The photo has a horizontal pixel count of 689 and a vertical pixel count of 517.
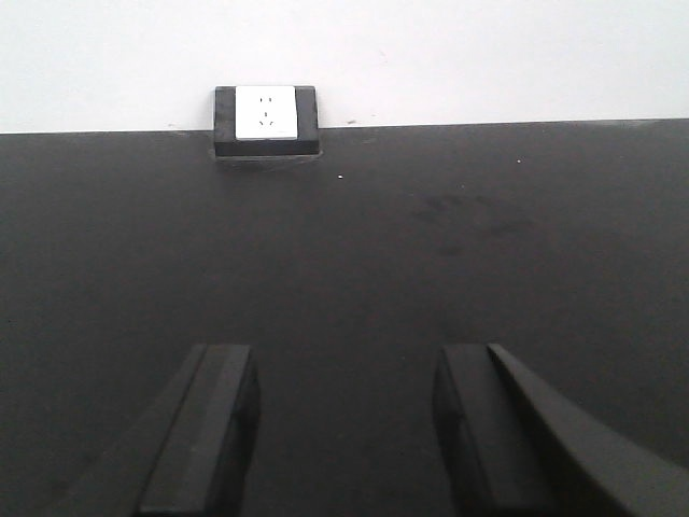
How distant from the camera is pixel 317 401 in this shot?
0.43 m

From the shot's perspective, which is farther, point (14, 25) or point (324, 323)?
point (14, 25)

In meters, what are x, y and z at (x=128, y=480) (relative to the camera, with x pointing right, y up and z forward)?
(-0.030, -0.034, 0.076)

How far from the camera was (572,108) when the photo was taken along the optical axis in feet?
2.80

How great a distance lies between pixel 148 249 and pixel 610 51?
0.71 meters

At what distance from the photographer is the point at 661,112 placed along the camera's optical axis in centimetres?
86.9

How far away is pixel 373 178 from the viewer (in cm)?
71.1

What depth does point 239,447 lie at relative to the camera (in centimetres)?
9.7

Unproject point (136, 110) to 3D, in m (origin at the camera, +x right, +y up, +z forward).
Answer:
(-0.305, 0.193, 0.786)

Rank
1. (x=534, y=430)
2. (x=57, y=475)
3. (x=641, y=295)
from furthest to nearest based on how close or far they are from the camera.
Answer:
(x=641, y=295) → (x=57, y=475) → (x=534, y=430)

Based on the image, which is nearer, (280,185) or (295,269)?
(295,269)

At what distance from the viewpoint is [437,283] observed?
543mm

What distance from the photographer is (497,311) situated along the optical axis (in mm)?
512

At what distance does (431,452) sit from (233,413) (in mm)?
334

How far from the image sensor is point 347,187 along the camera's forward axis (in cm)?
69.0

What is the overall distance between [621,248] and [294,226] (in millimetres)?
367

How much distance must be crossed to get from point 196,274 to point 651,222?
527 mm

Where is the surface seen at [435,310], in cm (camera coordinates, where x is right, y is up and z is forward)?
(8.8, -6.6, 51.2)

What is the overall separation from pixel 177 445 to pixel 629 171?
2.563 feet

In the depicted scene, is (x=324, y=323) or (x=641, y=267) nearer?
(x=324, y=323)

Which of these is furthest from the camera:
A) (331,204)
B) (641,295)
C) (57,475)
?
(331,204)

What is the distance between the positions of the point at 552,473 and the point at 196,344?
428 mm

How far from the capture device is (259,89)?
2.512 feet
